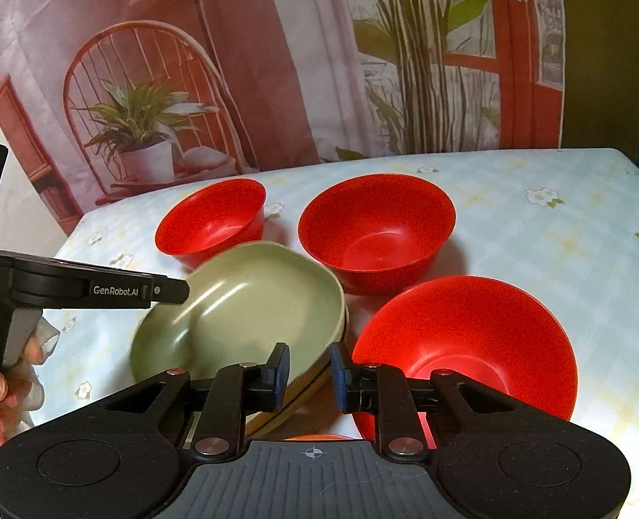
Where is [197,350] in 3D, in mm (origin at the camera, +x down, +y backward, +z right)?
(63, -215, -86)

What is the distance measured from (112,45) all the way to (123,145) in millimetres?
218

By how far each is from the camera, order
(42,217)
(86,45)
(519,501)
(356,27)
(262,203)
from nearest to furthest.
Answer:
(519,501), (262,203), (356,27), (86,45), (42,217)

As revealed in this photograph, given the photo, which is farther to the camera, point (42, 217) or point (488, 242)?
point (42, 217)

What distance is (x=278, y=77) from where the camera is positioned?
0.432 metres

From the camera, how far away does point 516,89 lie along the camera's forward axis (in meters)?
0.353

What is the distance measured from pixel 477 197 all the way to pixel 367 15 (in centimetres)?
27.6

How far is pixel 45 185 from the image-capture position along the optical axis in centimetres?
66.4

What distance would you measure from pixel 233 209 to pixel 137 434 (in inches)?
12.26

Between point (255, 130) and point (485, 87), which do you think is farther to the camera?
point (255, 130)

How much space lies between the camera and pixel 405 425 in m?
0.062

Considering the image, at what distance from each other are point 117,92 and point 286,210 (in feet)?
1.424

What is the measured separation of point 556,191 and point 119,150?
0.742 m

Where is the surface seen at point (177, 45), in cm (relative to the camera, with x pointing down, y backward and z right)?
(-33.9, -40.0, -21.9)

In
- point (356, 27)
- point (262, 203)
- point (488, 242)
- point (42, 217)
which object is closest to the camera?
point (488, 242)

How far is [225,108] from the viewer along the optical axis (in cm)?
48.1

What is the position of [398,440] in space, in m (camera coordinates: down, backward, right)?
(0.035, -0.056, 0.016)

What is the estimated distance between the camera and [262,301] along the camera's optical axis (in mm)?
253

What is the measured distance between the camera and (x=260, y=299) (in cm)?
25.6

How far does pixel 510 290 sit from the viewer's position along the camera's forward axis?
16.5 cm

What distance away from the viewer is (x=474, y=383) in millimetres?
79

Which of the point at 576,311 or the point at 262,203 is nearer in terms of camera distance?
the point at 576,311

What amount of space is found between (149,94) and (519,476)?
0.632 m
